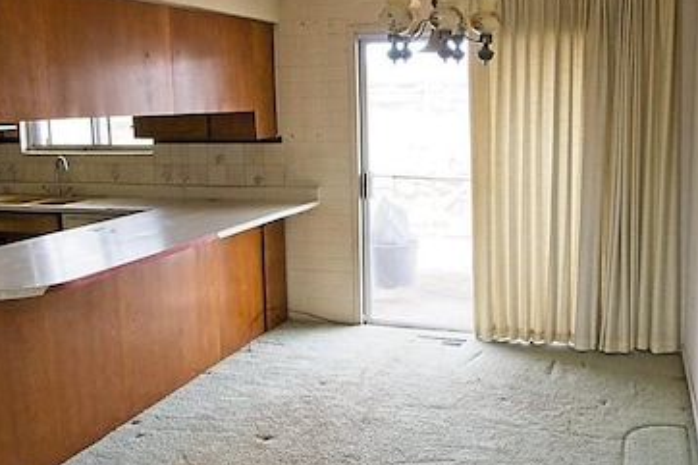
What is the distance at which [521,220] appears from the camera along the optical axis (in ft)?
14.5

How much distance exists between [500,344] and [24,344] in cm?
264

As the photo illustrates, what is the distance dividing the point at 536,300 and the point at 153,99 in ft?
8.00

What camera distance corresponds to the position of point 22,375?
10.4 ft

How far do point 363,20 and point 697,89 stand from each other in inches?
79.1

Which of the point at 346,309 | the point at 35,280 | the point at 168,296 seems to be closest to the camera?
the point at 35,280

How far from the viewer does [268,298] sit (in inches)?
200

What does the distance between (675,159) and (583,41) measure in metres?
0.82

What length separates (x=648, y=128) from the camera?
405 centimetres

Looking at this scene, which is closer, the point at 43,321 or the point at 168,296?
the point at 43,321

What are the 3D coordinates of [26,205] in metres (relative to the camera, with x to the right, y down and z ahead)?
(-2.05, -0.18, 4.97)

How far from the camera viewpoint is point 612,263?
423 centimetres

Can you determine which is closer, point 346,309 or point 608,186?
point 608,186

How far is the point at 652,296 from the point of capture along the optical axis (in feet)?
13.9

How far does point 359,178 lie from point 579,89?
4.92 ft

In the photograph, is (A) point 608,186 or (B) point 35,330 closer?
(B) point 35,330

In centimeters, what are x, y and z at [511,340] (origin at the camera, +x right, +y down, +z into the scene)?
(99, 65, 461)

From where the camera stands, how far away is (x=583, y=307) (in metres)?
4.36

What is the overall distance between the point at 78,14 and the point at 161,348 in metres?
1.69

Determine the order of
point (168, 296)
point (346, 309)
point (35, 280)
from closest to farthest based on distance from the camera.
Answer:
point (35, 280) → point (168, 296) → point (346, 309)

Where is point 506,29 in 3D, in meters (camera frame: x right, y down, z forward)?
(0.89, -1.15, 4.22)

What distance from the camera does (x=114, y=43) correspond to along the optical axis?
3.58m

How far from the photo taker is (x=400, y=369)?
168 inches
